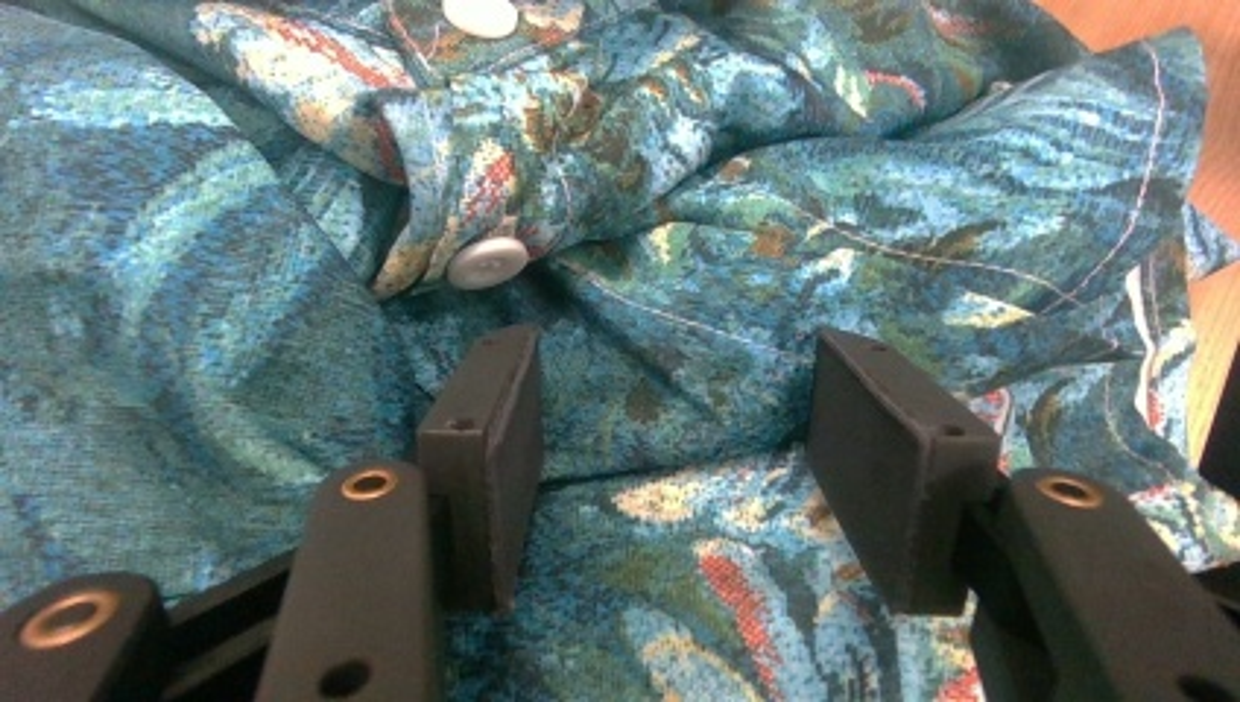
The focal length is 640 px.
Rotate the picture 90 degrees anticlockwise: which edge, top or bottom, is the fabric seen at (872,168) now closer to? Top.
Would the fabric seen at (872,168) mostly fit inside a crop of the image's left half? No.
